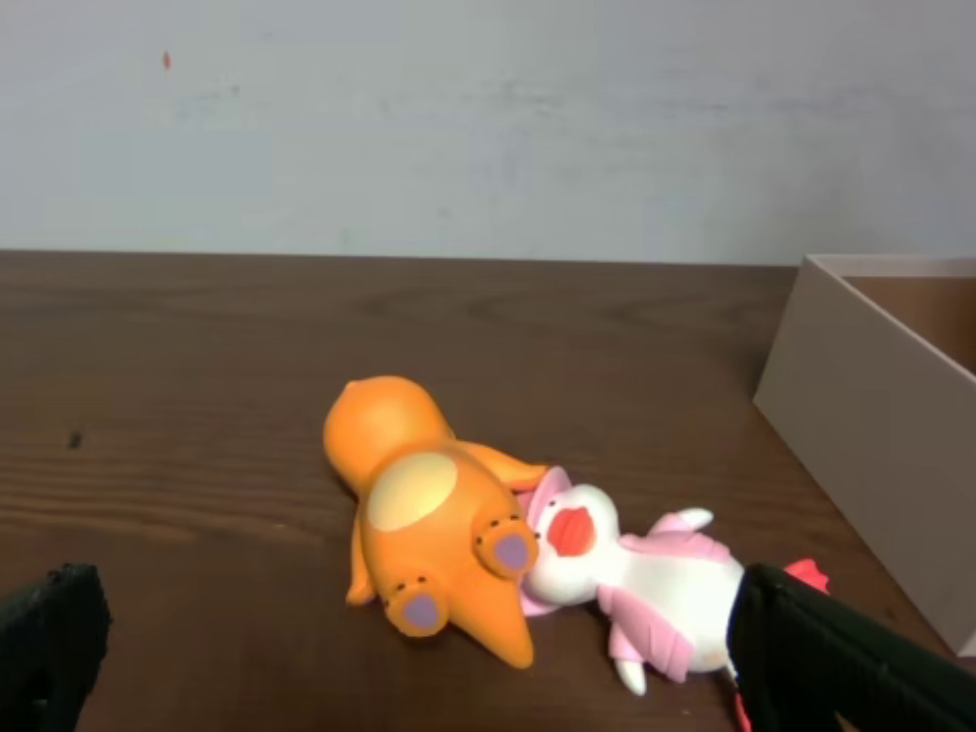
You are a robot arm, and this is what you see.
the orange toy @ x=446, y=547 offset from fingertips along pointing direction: 119 millimeters
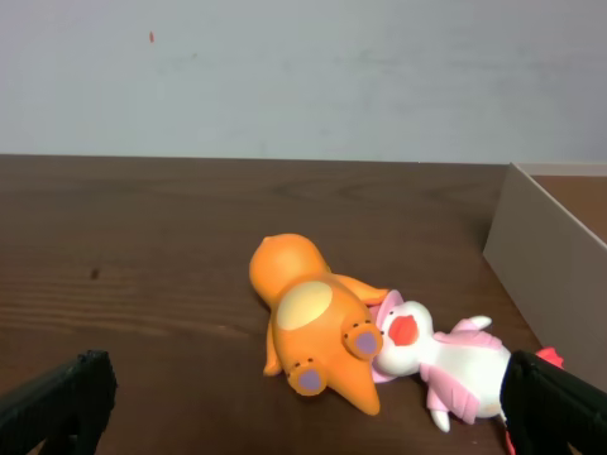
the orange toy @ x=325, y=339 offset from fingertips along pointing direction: 120 millimeters
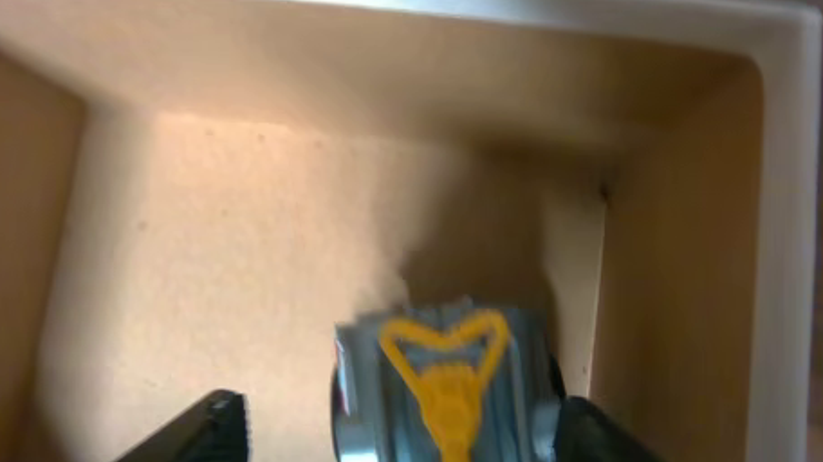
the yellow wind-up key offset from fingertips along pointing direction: 23 millimeters
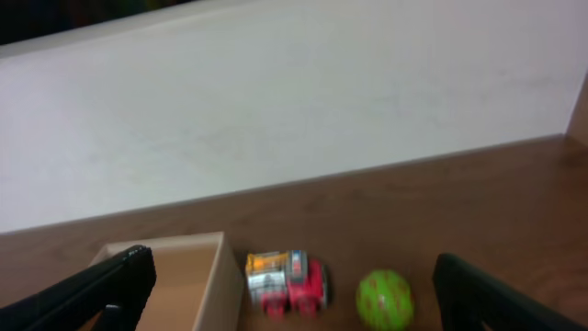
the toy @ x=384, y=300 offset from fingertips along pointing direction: 164 millimeters
